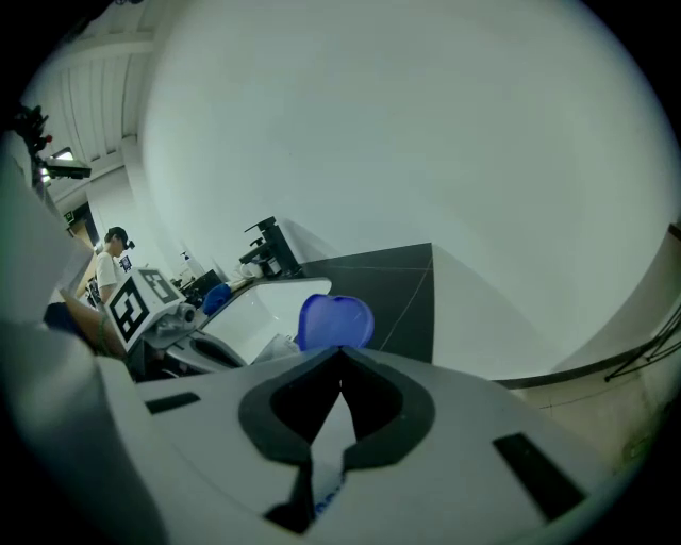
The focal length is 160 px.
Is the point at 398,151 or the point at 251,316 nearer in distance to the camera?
the point at 398,151

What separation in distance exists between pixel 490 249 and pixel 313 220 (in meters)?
0.43

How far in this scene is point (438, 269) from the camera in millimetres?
318

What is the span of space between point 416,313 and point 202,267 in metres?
1.59

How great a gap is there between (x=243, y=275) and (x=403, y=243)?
0.59 metres

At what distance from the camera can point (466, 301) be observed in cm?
30.5

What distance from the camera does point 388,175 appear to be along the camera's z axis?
28.6 cm

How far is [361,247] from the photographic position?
402mm

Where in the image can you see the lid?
(335, 318)

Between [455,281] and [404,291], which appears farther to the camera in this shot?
[455,281]

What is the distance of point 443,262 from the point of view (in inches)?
12.39

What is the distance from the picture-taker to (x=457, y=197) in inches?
9.90

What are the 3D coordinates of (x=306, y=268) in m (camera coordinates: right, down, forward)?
(-0.103, -0.004, 0.473)

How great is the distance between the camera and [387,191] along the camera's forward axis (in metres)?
0.30

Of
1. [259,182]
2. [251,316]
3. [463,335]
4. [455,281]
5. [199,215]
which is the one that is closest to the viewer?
[463,335]

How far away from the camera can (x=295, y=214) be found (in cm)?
43.3

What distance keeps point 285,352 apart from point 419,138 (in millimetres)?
395

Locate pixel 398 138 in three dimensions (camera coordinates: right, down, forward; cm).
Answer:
(10.6, -24.3, 24.0)
